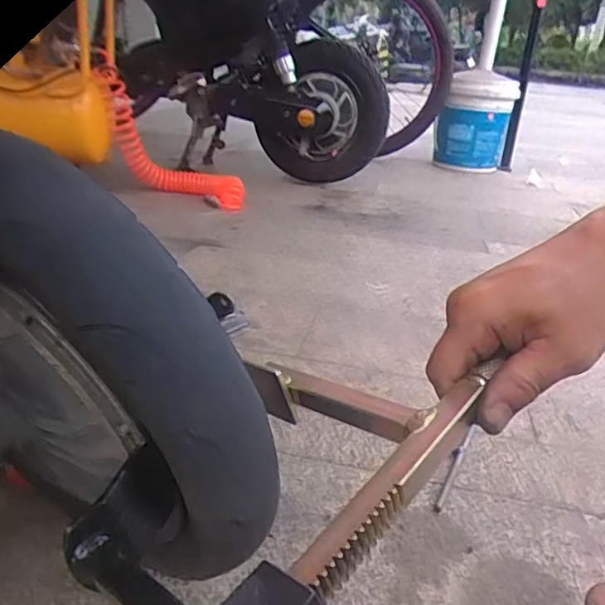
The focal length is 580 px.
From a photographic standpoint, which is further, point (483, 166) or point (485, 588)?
point (483, 166)

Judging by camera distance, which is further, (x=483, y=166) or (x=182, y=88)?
(x=483, y=166)

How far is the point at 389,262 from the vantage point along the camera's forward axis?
1140 mm

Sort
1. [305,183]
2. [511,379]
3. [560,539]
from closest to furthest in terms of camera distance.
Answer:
1. [511,379]
2. [560,539]
3. [305,183]

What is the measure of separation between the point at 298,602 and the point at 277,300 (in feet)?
2.401

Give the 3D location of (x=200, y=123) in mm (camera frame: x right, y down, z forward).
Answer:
(-274, -481, 1557)

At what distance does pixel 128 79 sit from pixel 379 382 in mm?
1076

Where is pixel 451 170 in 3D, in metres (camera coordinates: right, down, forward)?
(0.509, -0.452, 1.985)

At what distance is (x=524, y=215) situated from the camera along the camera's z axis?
5.161 ft

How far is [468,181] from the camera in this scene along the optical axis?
1901 mm

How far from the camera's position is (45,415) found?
0.335m

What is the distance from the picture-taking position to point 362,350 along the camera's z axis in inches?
31.68

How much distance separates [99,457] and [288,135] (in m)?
1.271

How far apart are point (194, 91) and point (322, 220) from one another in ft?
1.418

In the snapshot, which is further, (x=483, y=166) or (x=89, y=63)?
(x=483, y=166)

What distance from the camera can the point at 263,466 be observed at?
0.309m

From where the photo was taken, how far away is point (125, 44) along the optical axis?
5.777 feet

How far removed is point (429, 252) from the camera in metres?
1.221

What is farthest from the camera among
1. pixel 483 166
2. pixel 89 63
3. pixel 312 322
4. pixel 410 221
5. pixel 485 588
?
pixel 483 166

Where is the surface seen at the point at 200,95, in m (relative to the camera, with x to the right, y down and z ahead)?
(-0.246, -0.497, 1.396)

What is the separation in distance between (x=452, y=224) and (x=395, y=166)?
569 mm

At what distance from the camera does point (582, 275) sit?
0.293 m

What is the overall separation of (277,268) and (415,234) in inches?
16.03
